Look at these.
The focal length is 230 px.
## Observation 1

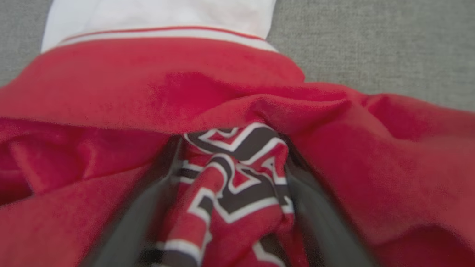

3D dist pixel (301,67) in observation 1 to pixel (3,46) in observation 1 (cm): 16.7
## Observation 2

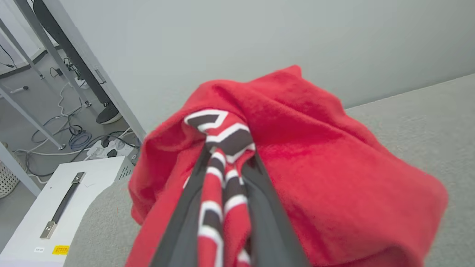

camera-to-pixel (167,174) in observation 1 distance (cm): 7.6
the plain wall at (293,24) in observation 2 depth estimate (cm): 44.2
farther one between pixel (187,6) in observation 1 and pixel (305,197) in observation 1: pixel (187,6) in observation 1
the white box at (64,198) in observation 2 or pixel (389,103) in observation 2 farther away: white box at (64,198) in observation 2
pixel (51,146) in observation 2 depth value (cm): 109.4
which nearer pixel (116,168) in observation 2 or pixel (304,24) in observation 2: pixel (304,24) in observation 2
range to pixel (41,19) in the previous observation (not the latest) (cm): 11.1
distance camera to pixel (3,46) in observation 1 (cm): 11.4
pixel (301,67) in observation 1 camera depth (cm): 9.7
